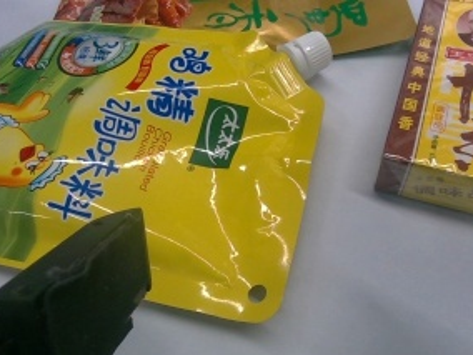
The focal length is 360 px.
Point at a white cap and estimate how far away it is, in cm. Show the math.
Position in the image: (310, 52)
Opposite edges: (297, 39), (323, 67)
Span in the image = sqrt((323 - 297)**2 + (67 - 39)**2) = 38 px
Actual span ~ 1.9 cm
Distance = focal length * actual span / span in the image = 360 * 1.9 / 38 = 18.0 cm
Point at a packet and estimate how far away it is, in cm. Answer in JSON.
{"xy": [109, 119], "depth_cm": 16.3}
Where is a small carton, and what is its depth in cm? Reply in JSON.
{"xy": [462, 164], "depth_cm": 13.6}
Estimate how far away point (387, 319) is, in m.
0.132
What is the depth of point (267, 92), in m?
0.172
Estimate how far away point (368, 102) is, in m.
0.186
